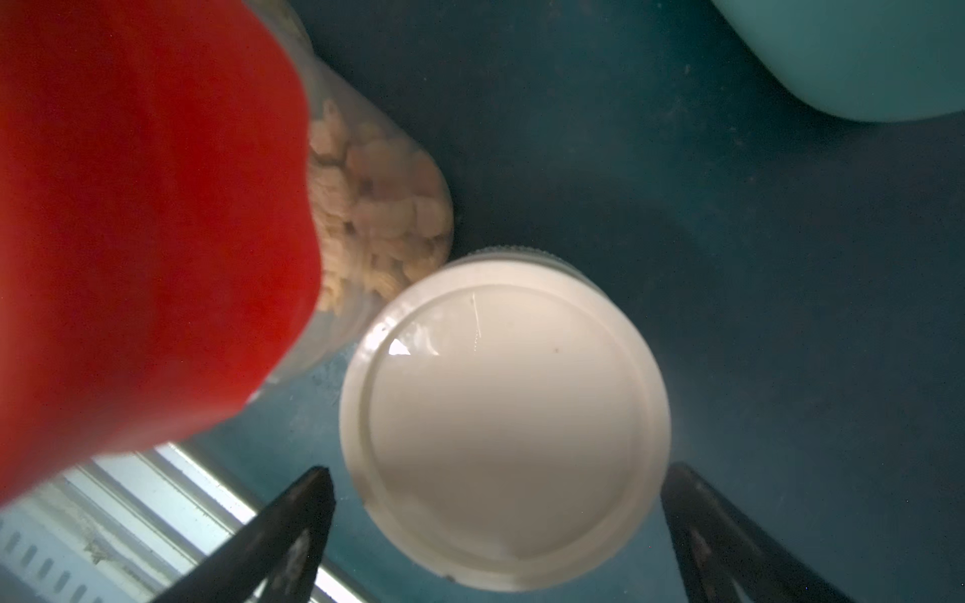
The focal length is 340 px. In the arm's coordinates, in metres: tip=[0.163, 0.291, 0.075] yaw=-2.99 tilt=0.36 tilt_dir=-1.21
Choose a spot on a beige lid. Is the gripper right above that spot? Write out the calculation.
Beige lid: pixel (506, 418)
Spot straight below the gripper: (496, 486)
Offset right in the picture ≈ 0.003 m
Offset up in the picture ≈ 0.025 m
Picture right, in the arm's axes = (cos(yaw), sin(yaw)) = (cos(-2.99), sin(-2.99)) = (-0.989, -0.151)
Picture up, in the arm's axes = (-sin(yaw), cos(yaw)) = (0.151, -0.989)
Move = offset right * picture right + offset up * picture up = 0.003 * (-0.989, -0.151) + 0.025 * (0.151, -0.989) = (0.001, -0.025) m
Goal = tip + move = (0.163, 0.291) + (0.001, -0.025) = (0.164, 0.266) m
Length of the move = sqrt(0.001^2 + (-0.025)^2) = 0.025 m
Lined up (within 0.02 m)? 0.025 >= 0.02, so no
